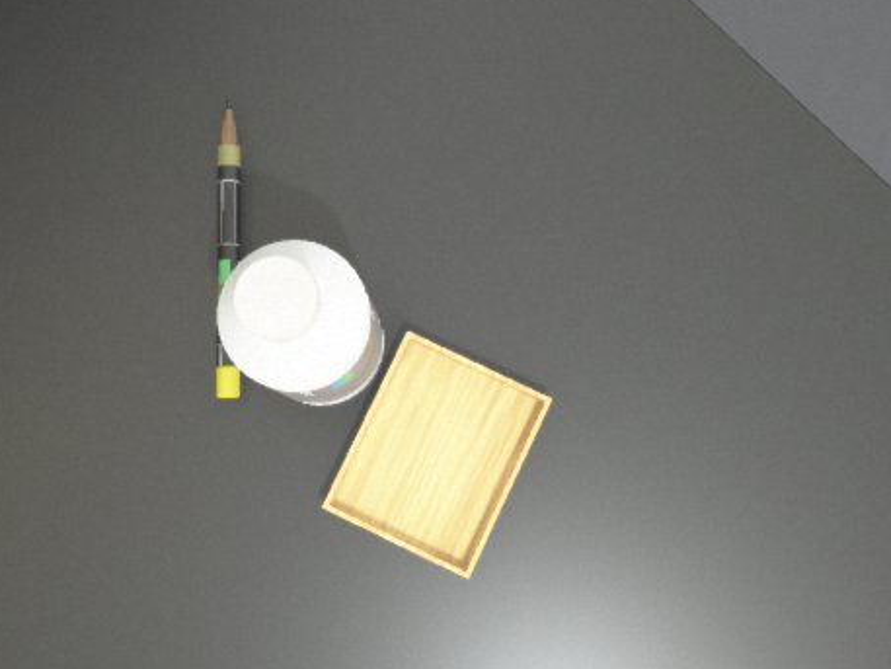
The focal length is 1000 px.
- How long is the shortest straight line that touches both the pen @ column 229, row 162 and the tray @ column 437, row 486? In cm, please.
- 6 centimetres
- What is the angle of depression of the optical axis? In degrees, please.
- 82 deg
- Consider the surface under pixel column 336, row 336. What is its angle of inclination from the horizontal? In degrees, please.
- 55 deg
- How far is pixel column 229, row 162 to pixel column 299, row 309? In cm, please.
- 15 centimetres
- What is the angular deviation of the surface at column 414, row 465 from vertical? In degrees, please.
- 90 deg
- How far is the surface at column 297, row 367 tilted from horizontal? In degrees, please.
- 55 deg
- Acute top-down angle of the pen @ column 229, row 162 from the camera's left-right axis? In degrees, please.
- 89 deg
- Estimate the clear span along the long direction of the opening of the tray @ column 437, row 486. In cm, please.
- 9 centimetres
